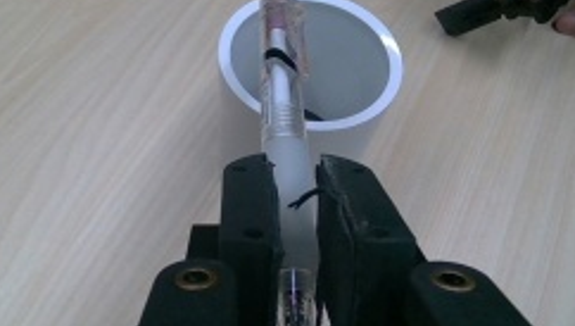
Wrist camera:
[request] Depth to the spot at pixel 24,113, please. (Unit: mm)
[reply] 318
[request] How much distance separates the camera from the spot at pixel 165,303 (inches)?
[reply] 2.6
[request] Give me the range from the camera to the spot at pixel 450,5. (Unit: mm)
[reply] 384
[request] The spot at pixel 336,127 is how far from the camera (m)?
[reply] 0.224
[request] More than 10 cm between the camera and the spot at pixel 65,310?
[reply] Yes.
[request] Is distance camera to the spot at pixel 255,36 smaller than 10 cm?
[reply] No.
